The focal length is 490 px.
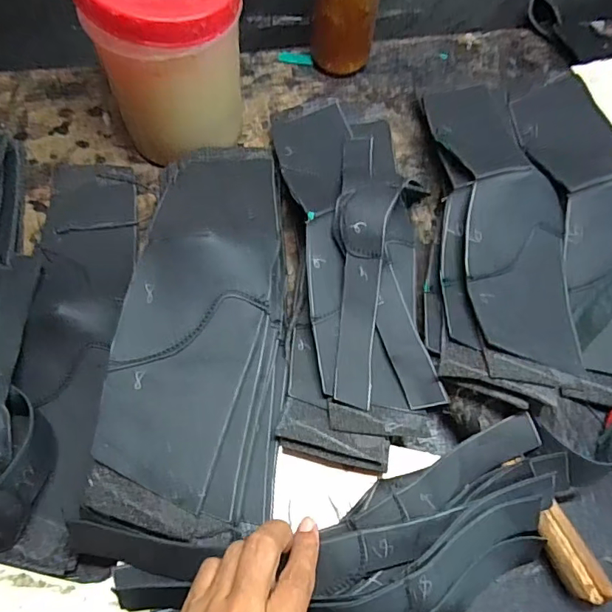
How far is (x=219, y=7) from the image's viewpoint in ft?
1.254

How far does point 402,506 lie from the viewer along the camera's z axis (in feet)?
0.956

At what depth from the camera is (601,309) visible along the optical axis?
406 millimetres

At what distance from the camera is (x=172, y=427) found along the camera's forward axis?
28.9 centimetres

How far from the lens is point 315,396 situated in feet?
1.140

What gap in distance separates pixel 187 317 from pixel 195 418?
6.4 cm

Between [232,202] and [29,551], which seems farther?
[232,202]

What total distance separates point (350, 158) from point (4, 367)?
32.2 centimetres

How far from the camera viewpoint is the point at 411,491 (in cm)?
29.8

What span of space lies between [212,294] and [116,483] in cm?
13.1

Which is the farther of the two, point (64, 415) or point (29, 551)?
point (64, 415)

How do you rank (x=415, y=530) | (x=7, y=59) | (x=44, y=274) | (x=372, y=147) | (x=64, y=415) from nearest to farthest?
(x=415, y=530)
(x=64, y=415)
(x=44, y=274)
(x=372, y=147)
(x=7, y=59)

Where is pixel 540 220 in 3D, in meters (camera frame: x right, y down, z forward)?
(0.186, -0.063, 0.416)

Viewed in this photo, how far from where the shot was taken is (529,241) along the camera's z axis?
40.7 cm

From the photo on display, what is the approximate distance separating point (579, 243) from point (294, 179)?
0.785ft

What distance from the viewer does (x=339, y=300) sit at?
36.9 centimetres

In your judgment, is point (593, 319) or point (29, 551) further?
point (593, 319)

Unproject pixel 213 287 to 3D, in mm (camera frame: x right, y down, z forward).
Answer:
(-59, -9, 312)

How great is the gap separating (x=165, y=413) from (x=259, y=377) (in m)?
0.065

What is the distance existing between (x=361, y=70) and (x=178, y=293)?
14.52 inches

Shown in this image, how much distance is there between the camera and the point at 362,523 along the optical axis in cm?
28.6

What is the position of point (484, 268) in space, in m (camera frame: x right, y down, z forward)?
(0.134, -0.024, 0.384)

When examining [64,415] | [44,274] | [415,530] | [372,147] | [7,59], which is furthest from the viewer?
[7,59]
